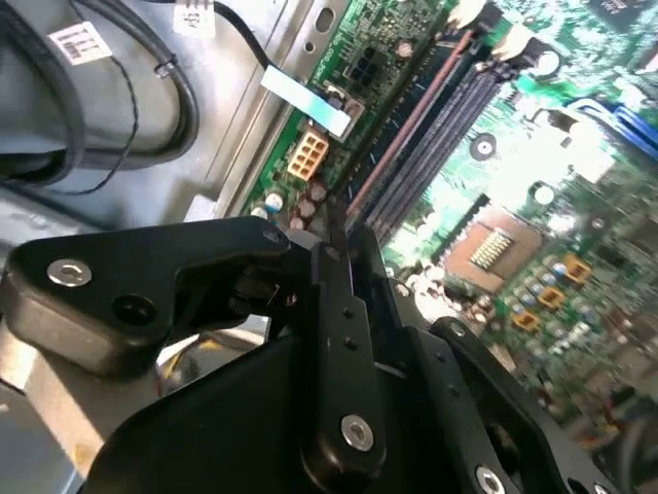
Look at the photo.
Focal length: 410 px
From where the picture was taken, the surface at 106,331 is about 6.1 cm away.
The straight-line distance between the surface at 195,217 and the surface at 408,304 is 12.0 cm.
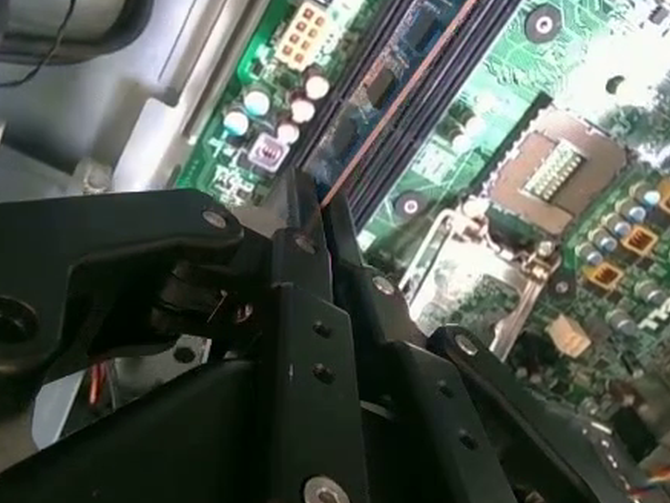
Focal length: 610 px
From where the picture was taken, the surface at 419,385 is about 9.1 cm away.
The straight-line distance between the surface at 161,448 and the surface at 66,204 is 4.1 cm.
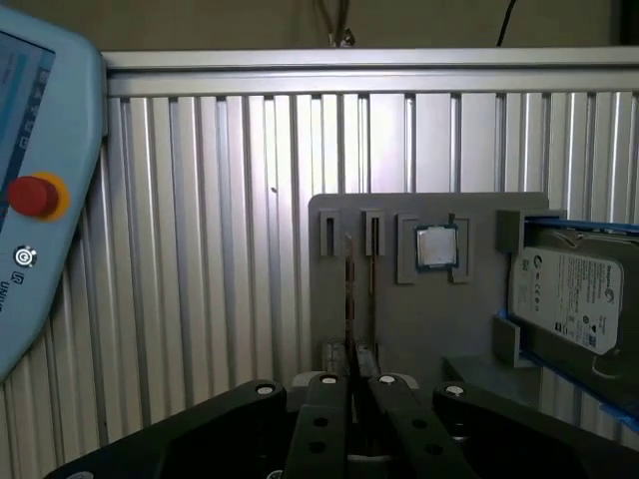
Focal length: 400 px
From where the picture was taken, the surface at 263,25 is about 97.6 cm away.
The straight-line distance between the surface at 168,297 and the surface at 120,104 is 16.8 cm.
